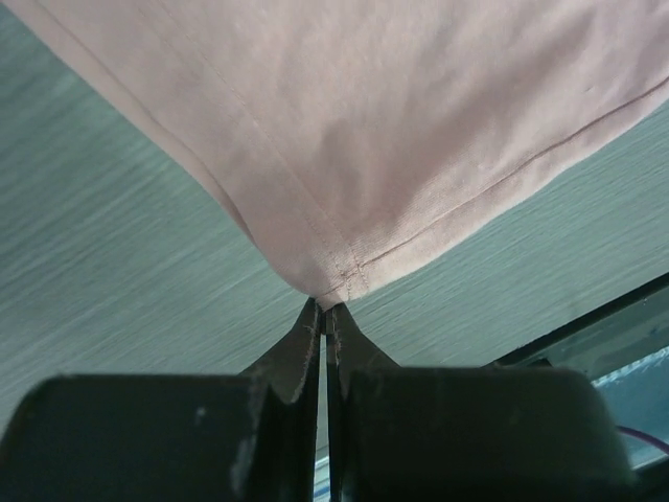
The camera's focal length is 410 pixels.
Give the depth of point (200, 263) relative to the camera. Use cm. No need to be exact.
Approximately 19 cm.
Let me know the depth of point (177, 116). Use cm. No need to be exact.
Approximately 14 cm.
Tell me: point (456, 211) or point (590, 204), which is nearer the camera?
Point (456, 211).
